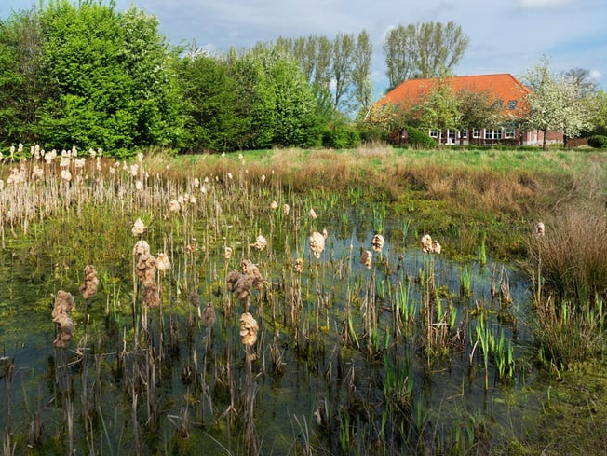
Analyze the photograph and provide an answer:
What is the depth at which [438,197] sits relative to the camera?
11.7 m

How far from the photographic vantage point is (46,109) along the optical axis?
55.0 ft

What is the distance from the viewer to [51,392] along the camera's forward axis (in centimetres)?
324

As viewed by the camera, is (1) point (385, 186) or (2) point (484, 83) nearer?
(1) point (385, 186)

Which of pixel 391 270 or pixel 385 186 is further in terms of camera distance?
pixel 385 186

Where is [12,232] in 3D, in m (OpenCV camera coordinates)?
(-4.65, 0.07, 7.53)

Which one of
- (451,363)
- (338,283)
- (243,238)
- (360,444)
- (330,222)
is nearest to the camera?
(360,444)

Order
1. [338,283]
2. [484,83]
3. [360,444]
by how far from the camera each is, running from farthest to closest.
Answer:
[484,83] > [338,283] > [360,444]

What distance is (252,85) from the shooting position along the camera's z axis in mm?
31190

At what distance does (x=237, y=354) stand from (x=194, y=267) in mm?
1543

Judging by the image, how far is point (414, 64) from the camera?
61.1 m

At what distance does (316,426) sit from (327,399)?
10.6 inches

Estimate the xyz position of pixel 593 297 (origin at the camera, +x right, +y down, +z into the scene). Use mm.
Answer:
(3057, 737, 5216)

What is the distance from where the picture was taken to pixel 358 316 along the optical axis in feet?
16.0

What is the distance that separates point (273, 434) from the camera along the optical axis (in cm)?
295

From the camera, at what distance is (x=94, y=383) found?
3.08 meters

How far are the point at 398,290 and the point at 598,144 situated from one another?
47796 mm

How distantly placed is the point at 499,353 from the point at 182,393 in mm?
2383

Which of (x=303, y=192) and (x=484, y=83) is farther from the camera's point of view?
(x=484, y=83)

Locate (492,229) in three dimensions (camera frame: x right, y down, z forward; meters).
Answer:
(3.24, 0.03, 8.43)

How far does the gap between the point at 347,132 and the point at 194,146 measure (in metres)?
16.4

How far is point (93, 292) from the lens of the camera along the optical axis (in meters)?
3.22

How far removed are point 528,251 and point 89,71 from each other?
16.4 metres
